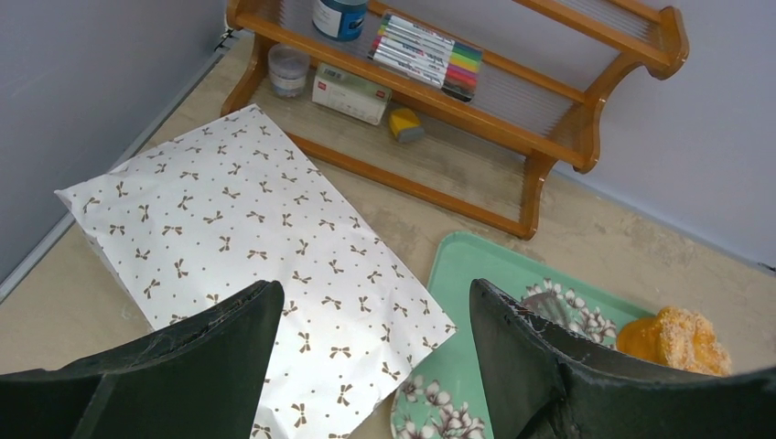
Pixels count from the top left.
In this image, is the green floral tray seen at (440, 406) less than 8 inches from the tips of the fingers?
no
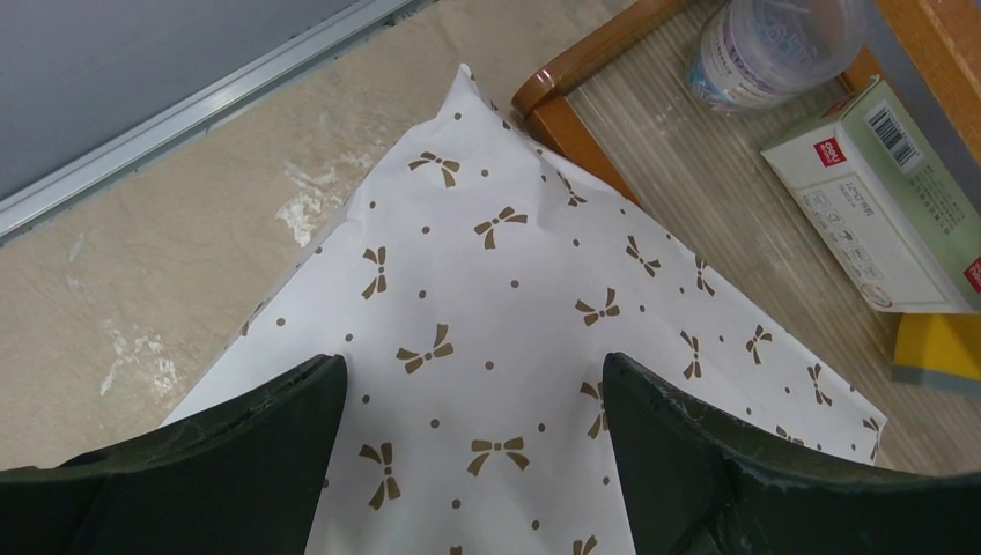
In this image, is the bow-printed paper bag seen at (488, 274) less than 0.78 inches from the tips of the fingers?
no
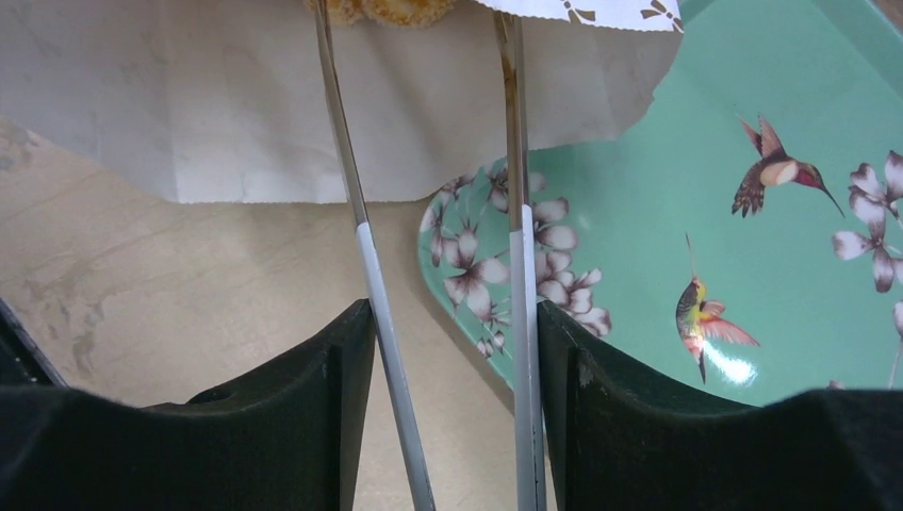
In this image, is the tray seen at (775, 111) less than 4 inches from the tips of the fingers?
no
